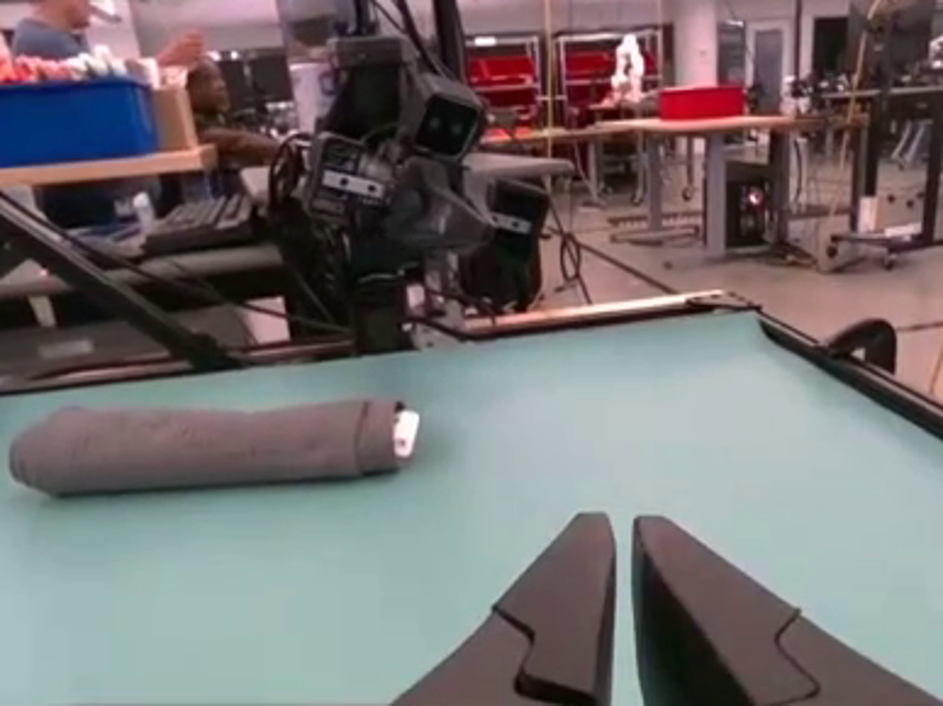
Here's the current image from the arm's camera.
What is the true length of the fabric seen at x=93, y=449, not its size in pixels?
Answer:
9.3 inches.
Ignore everything else; how wide is the fabric seen at x=93, y=449?
Answer:
1.8 inches.
